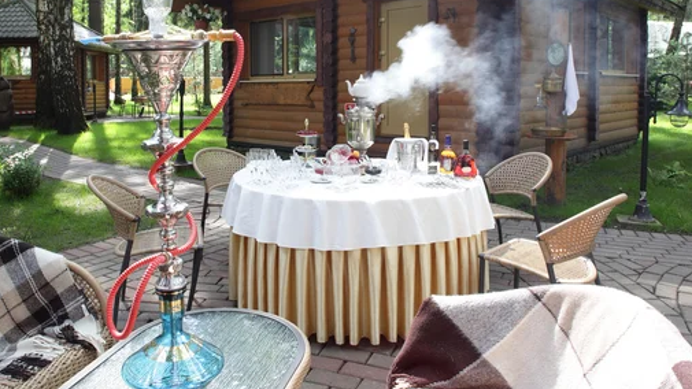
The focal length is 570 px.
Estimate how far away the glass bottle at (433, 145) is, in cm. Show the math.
Edges: (433, 123), (432, 170)
Real span: about 32.2 cm
Span in the image = sqrt((433 - 432)^2 + (170 - 123)^2) = 47 px
Distance = focal length * real span / span in the image = 570 * 32.2 / 47 = 390.5 cm
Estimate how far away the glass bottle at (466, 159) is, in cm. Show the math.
Edges: (465, 139), (465, 177)
Real span: about 24.2 cm
Span in the image = 177 - 139 = 38 px
Distance = focal length * real span / span in the image = 570 * 24.2 / 38 = 363.0 cm
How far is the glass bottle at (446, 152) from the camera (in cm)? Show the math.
Edges: (451, 136), (441, 172)
Real span: about 24.8 cm
Span in the image = sqrt((451 - 441)^2 + (172 - 136)^2) = 37 px
Distance = focal length * real span / span in the image = 570 * 24.8 / 37 = 382.1 cm
